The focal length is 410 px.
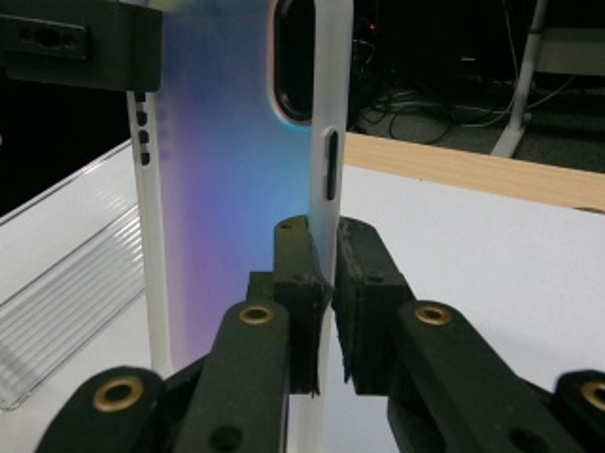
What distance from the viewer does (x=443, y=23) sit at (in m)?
1.54

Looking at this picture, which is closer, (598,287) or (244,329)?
(244,329)

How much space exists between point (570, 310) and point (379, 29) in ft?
6.09

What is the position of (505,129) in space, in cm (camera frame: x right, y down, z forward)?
(77.5, -37.2, 159.2)

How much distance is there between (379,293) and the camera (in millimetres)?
77

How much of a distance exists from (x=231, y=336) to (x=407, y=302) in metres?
0.03

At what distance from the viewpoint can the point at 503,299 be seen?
0.944 feet

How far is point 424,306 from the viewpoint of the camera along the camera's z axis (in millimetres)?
75

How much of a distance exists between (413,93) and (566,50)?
2.262 feet

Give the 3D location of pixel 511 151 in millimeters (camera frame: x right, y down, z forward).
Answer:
(745, -267, 1490)

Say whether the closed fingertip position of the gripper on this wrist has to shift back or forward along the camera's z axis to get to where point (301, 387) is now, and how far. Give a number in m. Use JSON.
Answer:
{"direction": "back", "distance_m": 0.031}

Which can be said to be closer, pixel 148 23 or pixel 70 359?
pixel 148 23

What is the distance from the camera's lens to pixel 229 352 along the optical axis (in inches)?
2.43

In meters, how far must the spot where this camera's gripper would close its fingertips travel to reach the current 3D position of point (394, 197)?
0.29

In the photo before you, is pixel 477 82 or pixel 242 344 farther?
pixel 477 82

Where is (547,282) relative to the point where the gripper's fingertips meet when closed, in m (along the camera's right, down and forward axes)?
(0.167, 0.033, 0.181)

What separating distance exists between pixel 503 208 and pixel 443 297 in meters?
0.12

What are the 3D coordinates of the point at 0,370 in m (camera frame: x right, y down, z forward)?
(-0.223, 0.107, 0.293)

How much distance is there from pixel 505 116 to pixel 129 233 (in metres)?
1.72

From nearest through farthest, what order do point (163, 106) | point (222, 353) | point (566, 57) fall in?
point (222, 353)
point (163, 106)
point (566, 57)

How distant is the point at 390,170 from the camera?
46.2 centimetres

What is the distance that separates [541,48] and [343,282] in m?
1.67

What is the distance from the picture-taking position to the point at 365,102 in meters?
1.92

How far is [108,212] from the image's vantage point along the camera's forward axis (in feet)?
1.42

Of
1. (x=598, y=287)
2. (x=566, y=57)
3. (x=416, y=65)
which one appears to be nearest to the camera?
(x=598, y=287)

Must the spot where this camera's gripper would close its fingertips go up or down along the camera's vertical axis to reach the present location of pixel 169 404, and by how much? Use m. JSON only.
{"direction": "down", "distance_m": 0.020}

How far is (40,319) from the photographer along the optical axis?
1.072 feet
